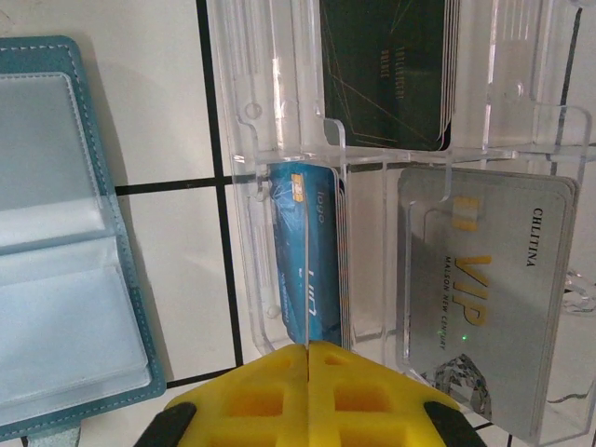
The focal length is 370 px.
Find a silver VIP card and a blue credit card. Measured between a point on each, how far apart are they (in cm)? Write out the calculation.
Silver VIP card: pixel (485, 235), depth ≈ 11.5 cm
Blue credit card: pixel (303, 193), depth ≈ 13.8 cm
Difference in the image plane ≈ 5.9 cm
Depth difference = 13.8 - 11.5 = 2.3 cm
Distance = √(difference in the image plane² + depth difference²) = √(5.9² + 2.3²) = 6.3 cm
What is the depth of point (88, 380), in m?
0.159
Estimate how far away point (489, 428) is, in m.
0.271
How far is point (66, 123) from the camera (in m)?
0.134
